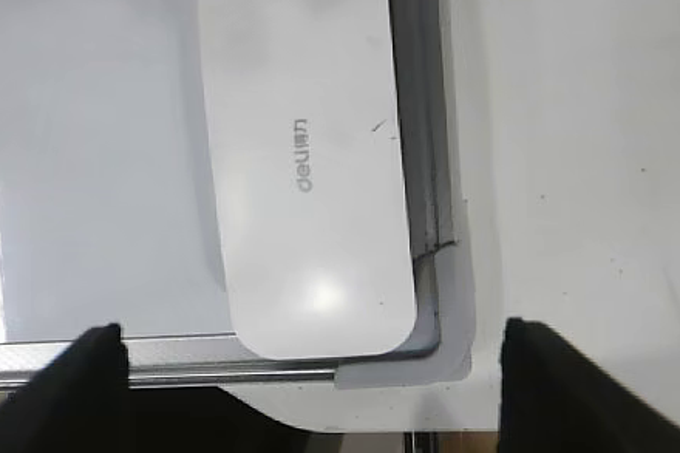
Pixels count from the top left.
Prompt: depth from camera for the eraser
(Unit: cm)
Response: It's roughly 23.5cm from the lens.

